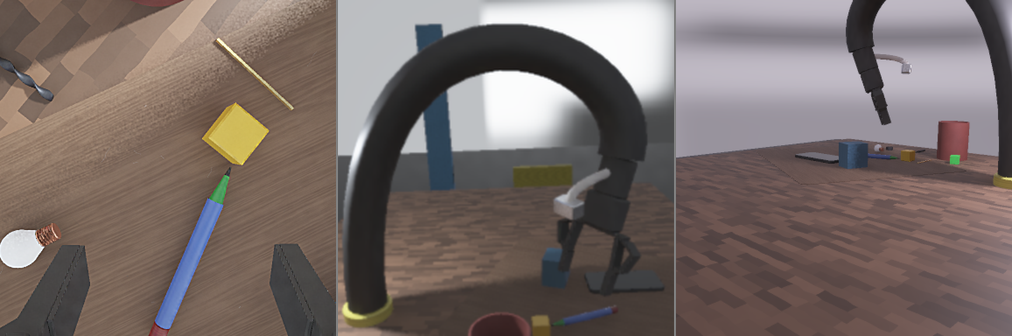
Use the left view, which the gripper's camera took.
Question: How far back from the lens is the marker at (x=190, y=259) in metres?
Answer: Approximately 0.226 m

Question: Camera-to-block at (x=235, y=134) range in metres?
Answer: Approximately 0.206 m

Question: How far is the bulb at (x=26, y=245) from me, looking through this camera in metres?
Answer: Approximately 0.210 m

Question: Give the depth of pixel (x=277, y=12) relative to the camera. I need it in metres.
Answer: Approximately 0.230 m

